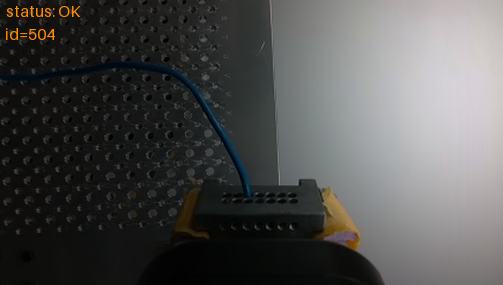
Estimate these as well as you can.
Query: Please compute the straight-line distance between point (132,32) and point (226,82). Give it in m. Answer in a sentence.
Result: Measured point to point, point (132,32) and point (226,82) are 0.110 metres apart.
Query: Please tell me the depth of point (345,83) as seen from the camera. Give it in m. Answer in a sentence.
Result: Judging by eye, point (345,83) is 0.393 metres from the camera.
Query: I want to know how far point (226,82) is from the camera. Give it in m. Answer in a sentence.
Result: The z-distance from the camera to point (226,82) is 0.377 metres.
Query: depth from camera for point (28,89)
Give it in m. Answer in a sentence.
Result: Looking through the camera, point (28,89) is about 0.361 metres away.
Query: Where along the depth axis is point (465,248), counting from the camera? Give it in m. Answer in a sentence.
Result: Seen from the camera, point (465,248) lies at a depth of 0.408 metres.
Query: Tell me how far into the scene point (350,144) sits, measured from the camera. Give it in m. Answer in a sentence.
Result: The range from the camera to point (350,144) is 0.394 metres.
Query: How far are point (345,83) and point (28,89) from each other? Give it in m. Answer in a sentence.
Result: A straight line from point (345,83) to point (28,89) would be 0.329 metres long.
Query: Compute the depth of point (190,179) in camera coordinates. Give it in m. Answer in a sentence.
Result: The distance from the camera to point (190,179) is 0.371 metres.
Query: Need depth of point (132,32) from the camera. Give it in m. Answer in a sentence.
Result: Measured from the camera, point (132,32) is 0.371 metres away.
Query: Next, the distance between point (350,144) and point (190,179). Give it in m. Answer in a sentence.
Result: The direct distance between point (350,144) and point (190,179) works out to 0.178 metres.
